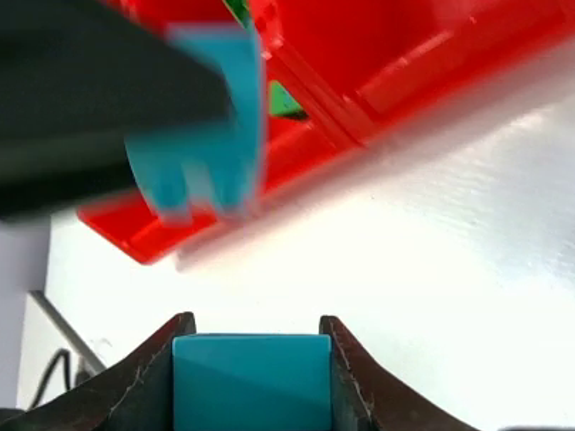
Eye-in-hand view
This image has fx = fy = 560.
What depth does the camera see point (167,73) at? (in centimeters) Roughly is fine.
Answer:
12 cm.
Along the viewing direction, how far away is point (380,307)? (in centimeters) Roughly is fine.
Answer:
30 cm.
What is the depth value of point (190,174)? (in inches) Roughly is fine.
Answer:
5 in.
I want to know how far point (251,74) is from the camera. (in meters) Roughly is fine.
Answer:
0.12 m.
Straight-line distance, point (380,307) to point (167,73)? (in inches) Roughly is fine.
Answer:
9 in.
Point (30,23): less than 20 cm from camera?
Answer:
Yes.
